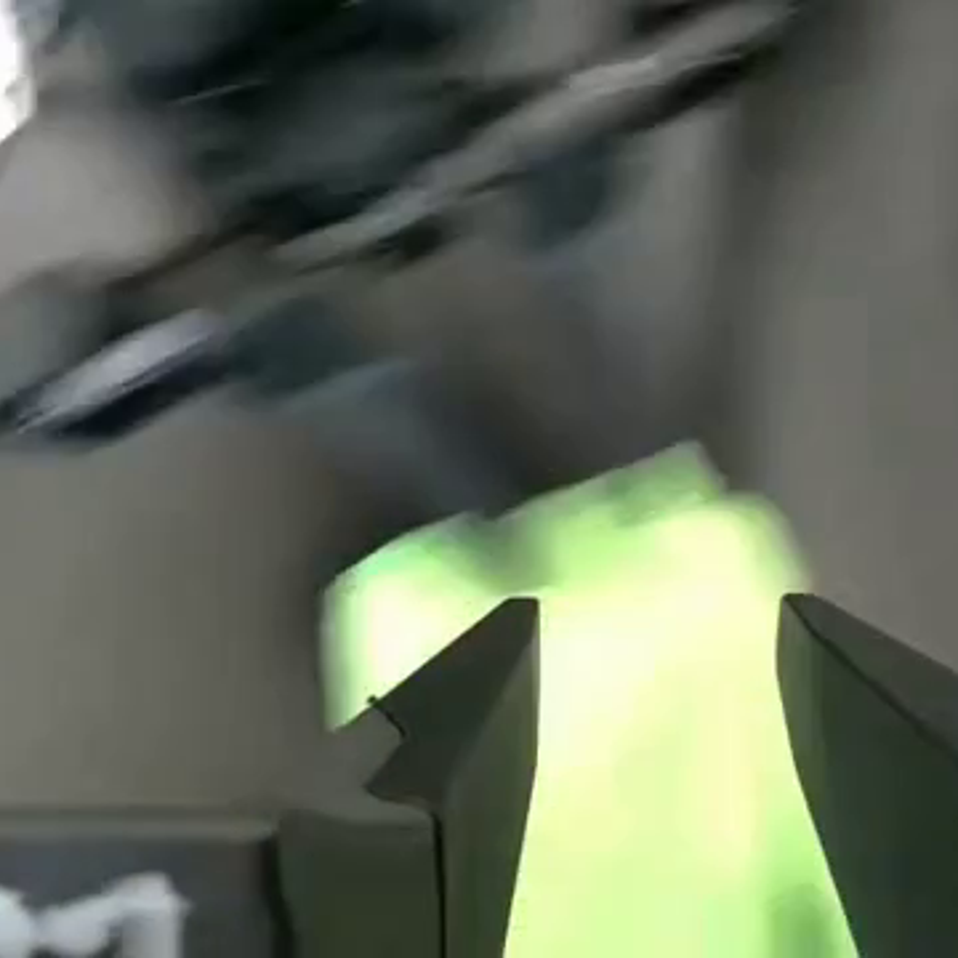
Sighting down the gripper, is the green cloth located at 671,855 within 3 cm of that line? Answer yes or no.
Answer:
no
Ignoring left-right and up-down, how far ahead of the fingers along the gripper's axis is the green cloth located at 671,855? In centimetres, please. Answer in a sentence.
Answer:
The green cloth located at 671,855 is 4.9 cm ahead.
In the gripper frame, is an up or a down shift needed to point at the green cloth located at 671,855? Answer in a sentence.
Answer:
The gripper should go down.
